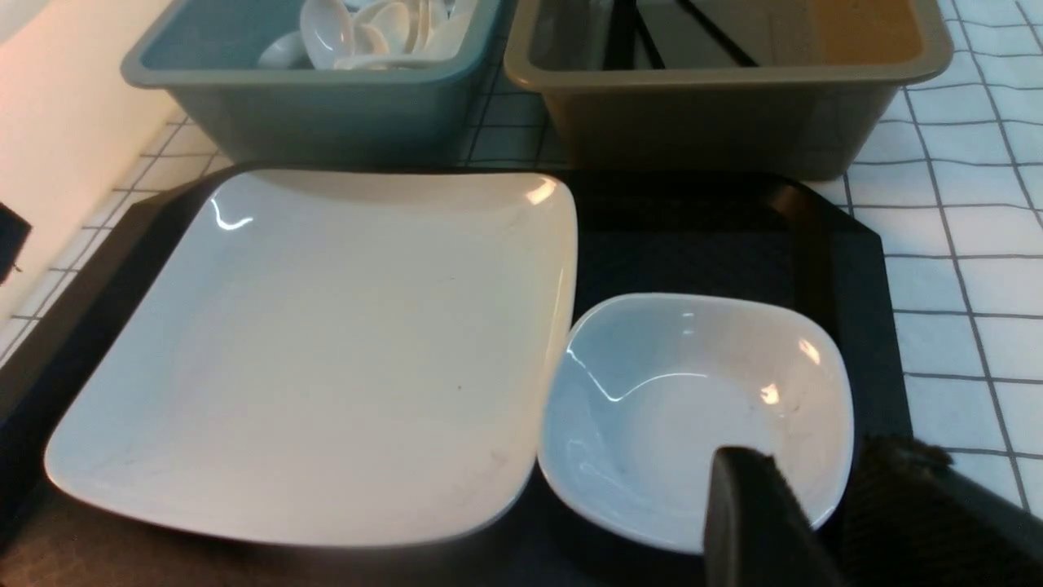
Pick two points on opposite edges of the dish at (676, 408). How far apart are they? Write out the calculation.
Actual span ≈ 12.7 cm
Edge pixels: (547, 403), (852, 447)
Apparent span = √((852 - 547)² + (447 - 403)²) = 308 px
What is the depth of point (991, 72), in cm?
50.9
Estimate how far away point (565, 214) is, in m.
0.414
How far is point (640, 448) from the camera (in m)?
0.340
